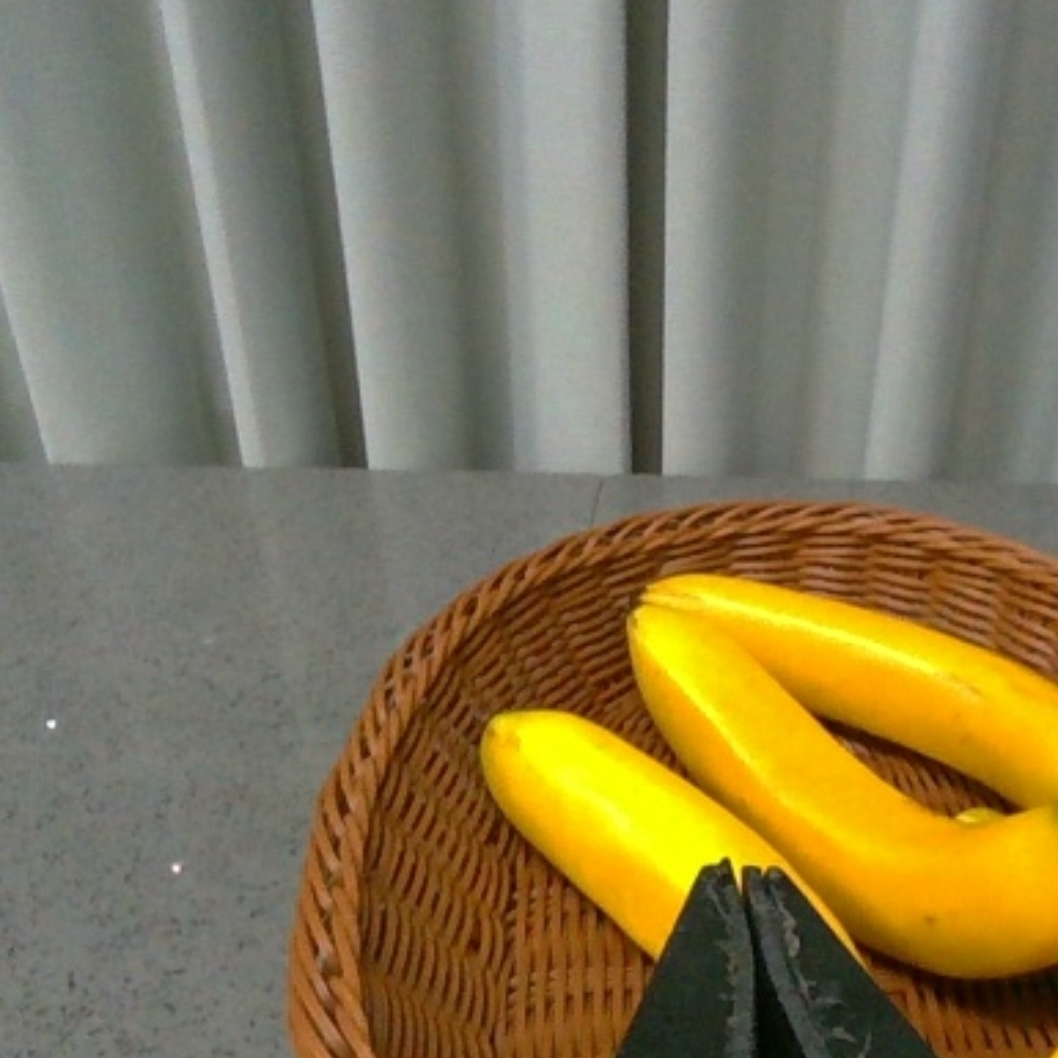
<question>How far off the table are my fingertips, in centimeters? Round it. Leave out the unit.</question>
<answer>17</answer>
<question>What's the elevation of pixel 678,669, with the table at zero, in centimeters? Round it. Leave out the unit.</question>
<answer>5</answer>
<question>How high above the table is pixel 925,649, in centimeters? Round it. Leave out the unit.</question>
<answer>5</answer>
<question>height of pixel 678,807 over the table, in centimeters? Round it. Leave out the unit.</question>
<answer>5</answer>
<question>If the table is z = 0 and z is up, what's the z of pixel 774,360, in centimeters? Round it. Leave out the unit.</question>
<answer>6</answer>
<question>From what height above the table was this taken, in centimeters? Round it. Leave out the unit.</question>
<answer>24</answer>
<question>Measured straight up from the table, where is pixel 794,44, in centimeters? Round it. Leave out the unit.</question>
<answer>22</answer>
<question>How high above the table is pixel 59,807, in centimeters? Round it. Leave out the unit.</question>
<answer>0</answer>
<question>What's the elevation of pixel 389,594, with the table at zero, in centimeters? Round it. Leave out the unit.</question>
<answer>0</answer>
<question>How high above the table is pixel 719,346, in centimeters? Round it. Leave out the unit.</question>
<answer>7</answer>
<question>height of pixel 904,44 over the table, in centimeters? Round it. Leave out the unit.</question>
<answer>22</answer>
